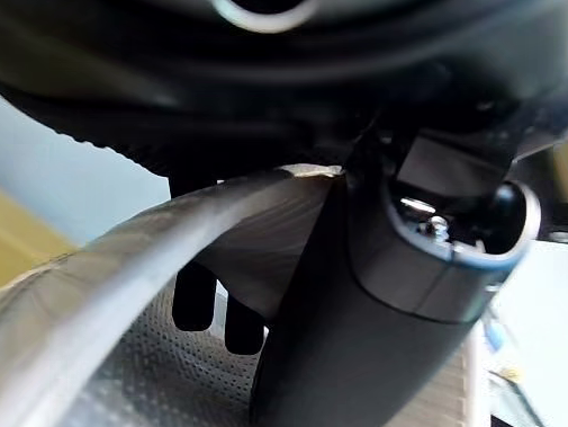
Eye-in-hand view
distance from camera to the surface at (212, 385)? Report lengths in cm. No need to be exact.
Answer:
Around 11 centimetres
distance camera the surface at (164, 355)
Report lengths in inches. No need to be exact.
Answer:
Around 4 inches
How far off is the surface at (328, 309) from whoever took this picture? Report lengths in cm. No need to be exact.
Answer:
Around 6 centimetres
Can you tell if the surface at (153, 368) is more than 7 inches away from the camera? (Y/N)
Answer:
N
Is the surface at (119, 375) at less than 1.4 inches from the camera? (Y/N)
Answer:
N
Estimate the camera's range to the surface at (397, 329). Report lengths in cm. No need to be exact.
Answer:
Around 6 centimetres
